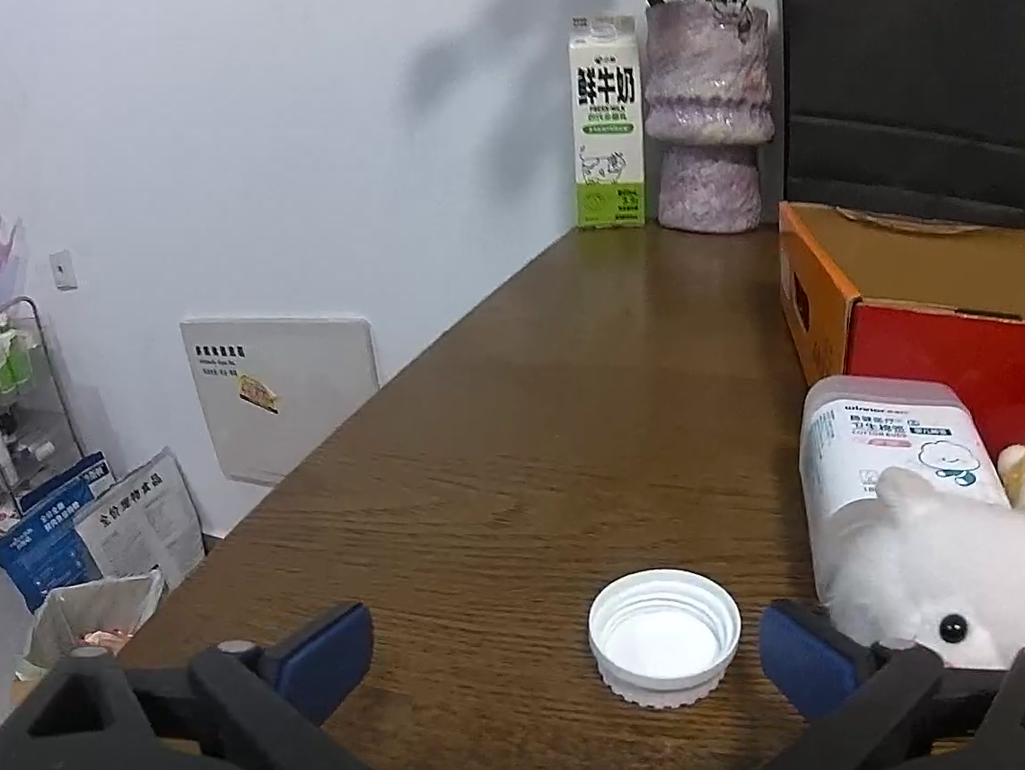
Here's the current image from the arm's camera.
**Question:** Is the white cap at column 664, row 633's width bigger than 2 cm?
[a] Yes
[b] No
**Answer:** [a] Yes

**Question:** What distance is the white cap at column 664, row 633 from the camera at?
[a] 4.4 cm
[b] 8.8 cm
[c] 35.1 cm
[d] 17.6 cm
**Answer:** [d] 17.6 cm

